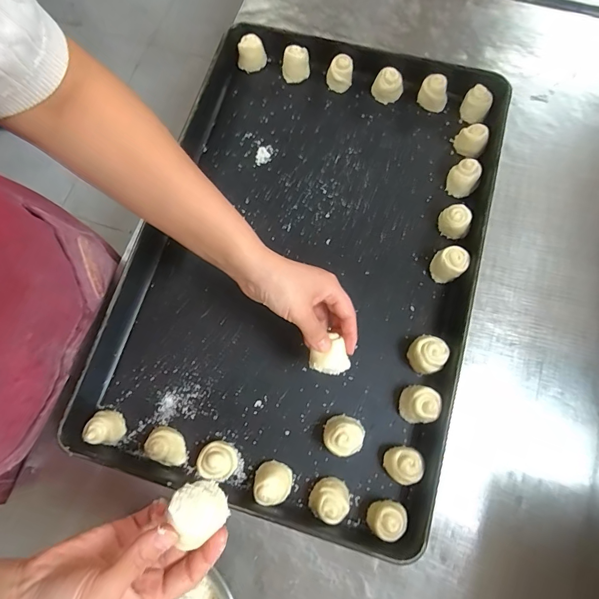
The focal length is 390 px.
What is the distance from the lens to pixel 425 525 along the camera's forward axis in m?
0.401

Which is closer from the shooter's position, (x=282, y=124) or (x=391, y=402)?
(x=391, y=402)

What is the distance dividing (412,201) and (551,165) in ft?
0.643

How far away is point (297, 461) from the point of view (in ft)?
1.453

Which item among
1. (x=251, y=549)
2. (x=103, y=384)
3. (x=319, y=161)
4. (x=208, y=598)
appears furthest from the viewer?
(x=319, y=161)

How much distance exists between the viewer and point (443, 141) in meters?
0.544

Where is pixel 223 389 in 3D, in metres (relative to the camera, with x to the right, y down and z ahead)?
(-0.091, 0.108, 0.469)

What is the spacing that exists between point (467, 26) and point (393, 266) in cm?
42.7

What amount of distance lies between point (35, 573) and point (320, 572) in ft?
0.894

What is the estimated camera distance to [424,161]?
537 mm

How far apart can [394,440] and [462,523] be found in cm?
11.5

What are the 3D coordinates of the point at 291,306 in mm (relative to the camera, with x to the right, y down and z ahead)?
(-8, 6, 353)

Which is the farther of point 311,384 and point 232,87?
point 232,87

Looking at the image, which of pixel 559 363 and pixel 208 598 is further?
pixel 559 363

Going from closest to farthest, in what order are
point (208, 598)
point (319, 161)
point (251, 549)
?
point (208, 598), point (251, 549), point (319, 161)

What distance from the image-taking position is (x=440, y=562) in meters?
0.416

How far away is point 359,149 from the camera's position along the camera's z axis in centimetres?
54.7

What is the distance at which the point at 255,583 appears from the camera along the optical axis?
16.35 inches

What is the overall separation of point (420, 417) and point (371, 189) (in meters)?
0.298

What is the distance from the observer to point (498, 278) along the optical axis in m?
0.491

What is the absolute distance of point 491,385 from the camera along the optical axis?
0.464 meters

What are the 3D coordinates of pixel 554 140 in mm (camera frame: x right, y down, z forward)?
(349, -217, 535)

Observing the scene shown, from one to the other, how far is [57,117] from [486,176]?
45.8cm
